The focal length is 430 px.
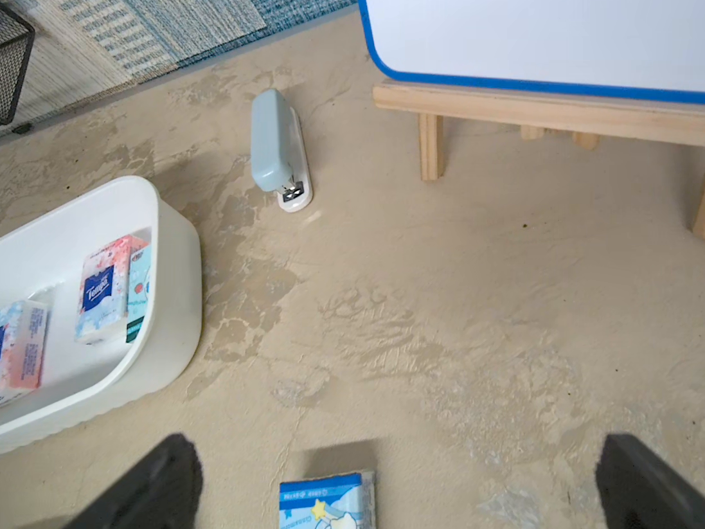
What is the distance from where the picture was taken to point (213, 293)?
38.3 cm

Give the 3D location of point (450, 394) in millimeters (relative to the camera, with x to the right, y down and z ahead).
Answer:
(63, 75, 275)

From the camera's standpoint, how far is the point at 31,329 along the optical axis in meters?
0.44

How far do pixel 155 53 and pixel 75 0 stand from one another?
8.7 centimetres

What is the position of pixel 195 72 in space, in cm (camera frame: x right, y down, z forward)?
(-18.1, -21.0, 50.6)

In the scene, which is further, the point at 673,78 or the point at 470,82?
the point at 470,82

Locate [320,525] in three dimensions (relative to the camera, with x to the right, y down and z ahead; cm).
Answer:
(-1.6, 13.2, 25.7)

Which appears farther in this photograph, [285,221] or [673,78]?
[285,221]

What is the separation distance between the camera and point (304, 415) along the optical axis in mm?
314

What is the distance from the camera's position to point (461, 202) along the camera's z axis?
31.4 centimetres

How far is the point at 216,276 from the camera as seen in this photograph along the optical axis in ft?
1.27

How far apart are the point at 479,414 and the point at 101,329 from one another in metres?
0.30

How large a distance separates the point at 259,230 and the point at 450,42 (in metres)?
0.22

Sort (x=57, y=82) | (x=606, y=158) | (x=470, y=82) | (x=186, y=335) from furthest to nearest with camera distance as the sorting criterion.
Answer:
(x=57, y=82) → (x=186, y=335) → (x=606, y=158) → (x=470, y=82)

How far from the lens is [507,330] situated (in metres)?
0.27

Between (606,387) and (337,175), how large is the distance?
0.806ft

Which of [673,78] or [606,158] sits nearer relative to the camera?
[673,78]

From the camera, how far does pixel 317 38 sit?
1.443ft

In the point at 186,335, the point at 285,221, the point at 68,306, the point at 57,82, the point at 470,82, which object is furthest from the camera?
the point at 57,82

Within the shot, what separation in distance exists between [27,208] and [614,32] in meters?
0.62

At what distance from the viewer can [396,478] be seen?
0.28 meters

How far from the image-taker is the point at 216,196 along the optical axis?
1.385 ft

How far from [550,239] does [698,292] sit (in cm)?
8.6
